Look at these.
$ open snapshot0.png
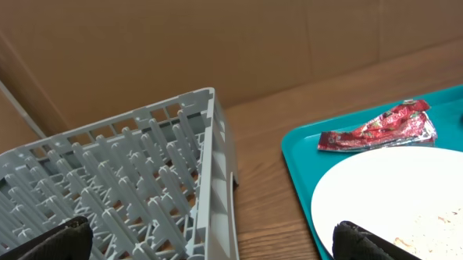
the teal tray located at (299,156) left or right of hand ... Right
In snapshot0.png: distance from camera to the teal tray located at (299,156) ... 376mm
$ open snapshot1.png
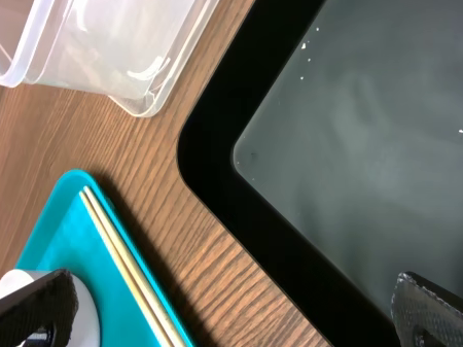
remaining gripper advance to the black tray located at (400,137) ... 83mm
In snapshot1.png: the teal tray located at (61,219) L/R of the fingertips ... Left
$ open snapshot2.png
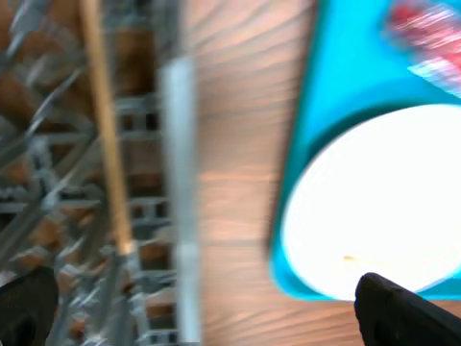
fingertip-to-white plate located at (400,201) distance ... 248mm
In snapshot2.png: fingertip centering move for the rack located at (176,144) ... Left 13mm / up 24mm
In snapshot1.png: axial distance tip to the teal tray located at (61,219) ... 208mm
